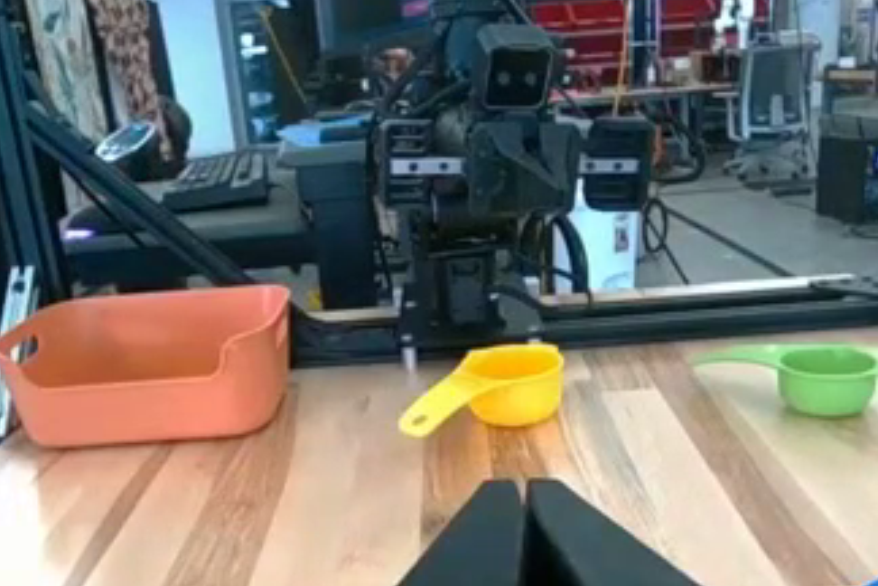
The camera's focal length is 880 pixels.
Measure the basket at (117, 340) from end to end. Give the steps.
Real size ≈ 19.8 cm
Endpoints: (3, 378), (287, 357)
Size in the image = sqrt((287 - 3)^2 + (378 - 357)^2) = 285 px
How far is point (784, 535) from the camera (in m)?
0.461
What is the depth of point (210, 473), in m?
0.583
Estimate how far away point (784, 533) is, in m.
0.464
